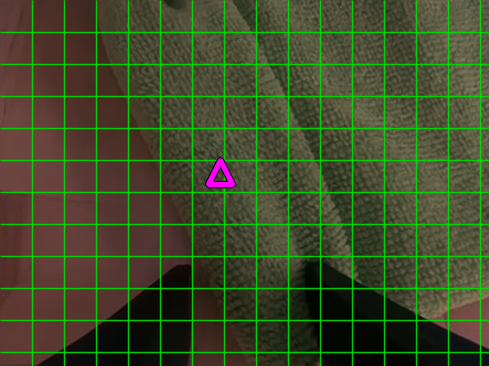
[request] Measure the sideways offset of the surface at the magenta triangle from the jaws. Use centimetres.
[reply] Relative to the jaws, the side-to-side position of the surface at the magenta triangle is 0.8 cm left.
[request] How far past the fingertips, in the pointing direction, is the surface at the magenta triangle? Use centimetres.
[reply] Counting only the direction the gripper points, the surface at the magenta triangle is ahead of the jaw tips by 1.2 cm.
